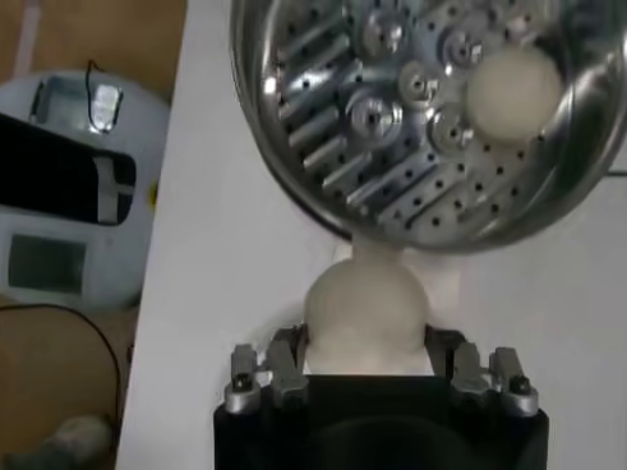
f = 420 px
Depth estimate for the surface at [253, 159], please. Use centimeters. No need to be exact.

Maybe 50 cm.

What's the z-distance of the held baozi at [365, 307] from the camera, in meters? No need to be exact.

Looks like 0.23 m.

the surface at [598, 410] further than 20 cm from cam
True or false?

True

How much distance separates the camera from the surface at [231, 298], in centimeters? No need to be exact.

It's 49 cm away.

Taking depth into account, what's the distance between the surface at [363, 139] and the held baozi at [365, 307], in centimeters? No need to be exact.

Straight line: 17 cm.

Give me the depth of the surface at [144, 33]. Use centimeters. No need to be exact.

Maybe 129 cm.

